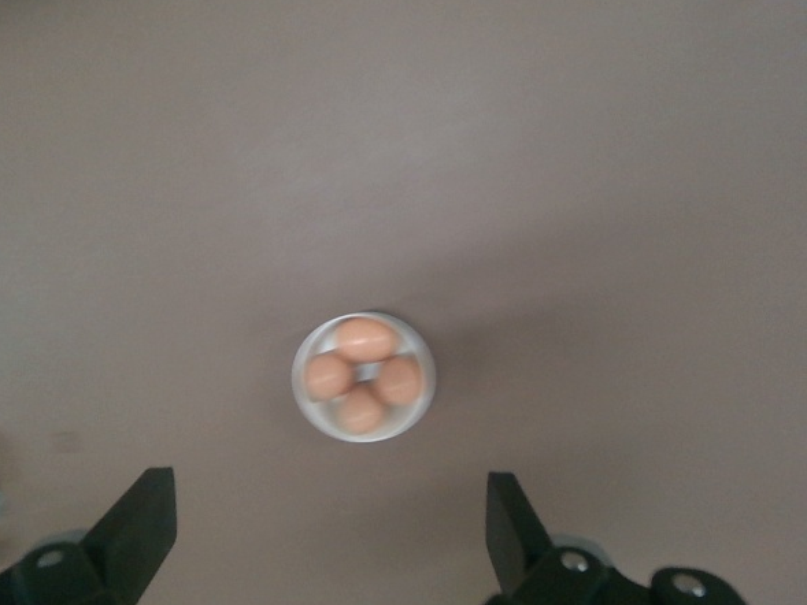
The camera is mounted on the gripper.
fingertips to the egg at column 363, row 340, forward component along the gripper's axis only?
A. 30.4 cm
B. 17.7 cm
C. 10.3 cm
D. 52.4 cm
A. 30.4 cm
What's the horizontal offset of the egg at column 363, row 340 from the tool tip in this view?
0.6 cm to the right.
